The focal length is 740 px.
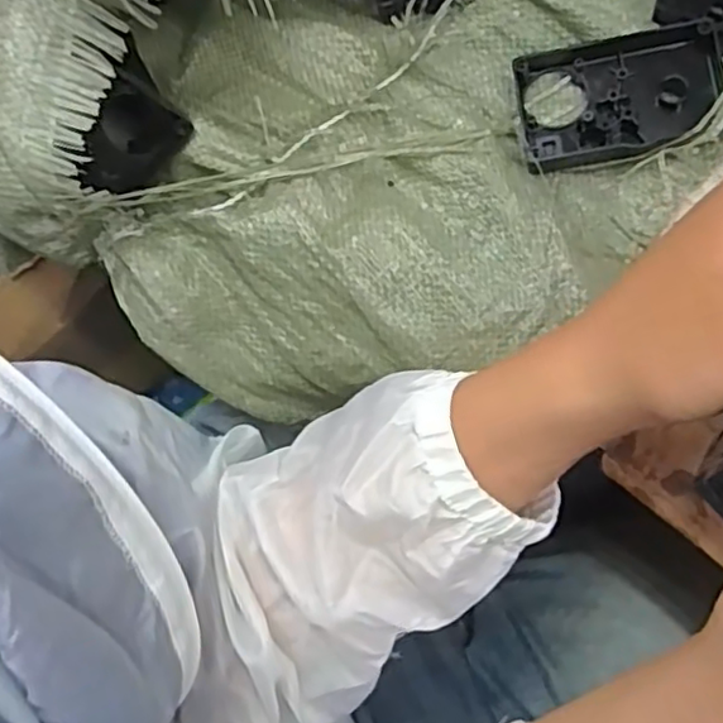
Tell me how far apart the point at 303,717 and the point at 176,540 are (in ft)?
0.382

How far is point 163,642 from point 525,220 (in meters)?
0.241

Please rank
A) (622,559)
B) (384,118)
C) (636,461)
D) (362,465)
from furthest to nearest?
(622,559)
(384,118)
(636,461)
(362,465)

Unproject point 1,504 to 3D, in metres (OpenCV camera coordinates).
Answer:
(-0.110, 0.044, 0.244)

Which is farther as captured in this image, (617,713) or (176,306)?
(176,306)

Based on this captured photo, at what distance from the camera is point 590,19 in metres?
0.368

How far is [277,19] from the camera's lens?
404 mm

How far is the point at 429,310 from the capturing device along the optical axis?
0.356 metres

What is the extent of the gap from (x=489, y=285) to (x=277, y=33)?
18.5cm

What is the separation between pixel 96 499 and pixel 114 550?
19 mm

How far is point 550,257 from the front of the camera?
0.345 m

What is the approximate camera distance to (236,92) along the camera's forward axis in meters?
0.402

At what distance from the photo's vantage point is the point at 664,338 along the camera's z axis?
0.219 m

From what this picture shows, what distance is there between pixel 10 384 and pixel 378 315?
162 millimetres

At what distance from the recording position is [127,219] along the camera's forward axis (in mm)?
391

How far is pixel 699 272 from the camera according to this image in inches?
8.41

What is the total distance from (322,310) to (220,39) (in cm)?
16.7

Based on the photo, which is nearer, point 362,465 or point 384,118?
point 362,465

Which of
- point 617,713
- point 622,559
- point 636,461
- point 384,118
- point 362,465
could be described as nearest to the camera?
point 617,713

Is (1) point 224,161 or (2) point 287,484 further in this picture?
(1) point 224,161

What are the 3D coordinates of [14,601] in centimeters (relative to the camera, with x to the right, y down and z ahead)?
(-8.8, 6.2, 20.3)

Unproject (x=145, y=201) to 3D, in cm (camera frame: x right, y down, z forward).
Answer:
(-10.6, -8.0, 38.2)

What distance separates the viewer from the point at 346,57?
0.394 meters
